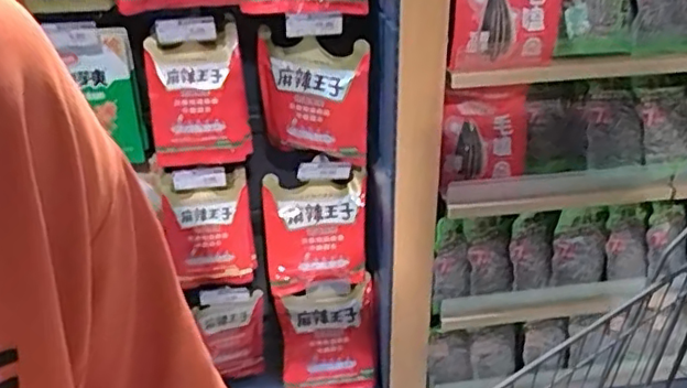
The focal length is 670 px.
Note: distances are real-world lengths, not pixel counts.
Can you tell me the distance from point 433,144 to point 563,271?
0.47 meters

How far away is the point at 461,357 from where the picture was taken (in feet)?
5.09

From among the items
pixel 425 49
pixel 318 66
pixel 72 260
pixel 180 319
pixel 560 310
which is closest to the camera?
pixel 72 260

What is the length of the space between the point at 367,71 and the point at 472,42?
21.7 centimetres

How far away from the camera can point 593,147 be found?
1359 mm

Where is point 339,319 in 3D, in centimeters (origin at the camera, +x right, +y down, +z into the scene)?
(-0.9, 30.1, 162.4)

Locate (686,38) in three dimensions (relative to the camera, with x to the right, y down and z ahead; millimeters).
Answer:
(655, -298, 1287)

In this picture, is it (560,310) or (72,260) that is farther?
(560,310)

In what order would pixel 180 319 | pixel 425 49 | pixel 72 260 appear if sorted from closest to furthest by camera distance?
pixel 72 260 < pixel 180 319 < pixel 425 49

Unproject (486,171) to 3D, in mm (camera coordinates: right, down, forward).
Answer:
(283, -45, 1336)

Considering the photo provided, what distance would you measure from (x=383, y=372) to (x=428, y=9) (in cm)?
87.9

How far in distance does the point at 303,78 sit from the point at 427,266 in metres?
0.47

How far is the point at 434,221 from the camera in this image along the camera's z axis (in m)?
1.36

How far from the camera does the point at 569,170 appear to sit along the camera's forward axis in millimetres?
1361

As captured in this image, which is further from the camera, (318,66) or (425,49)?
(318,66)

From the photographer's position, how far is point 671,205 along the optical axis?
4.929ft

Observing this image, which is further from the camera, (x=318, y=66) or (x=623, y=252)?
(x=623, y=252)

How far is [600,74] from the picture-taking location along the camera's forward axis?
1.33m

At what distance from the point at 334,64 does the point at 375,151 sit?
0.20 meters

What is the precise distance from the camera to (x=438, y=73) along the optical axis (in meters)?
1.17

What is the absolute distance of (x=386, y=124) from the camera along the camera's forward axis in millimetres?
1312

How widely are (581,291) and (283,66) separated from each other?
2.644 feet

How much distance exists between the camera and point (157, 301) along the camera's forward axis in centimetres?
30.0
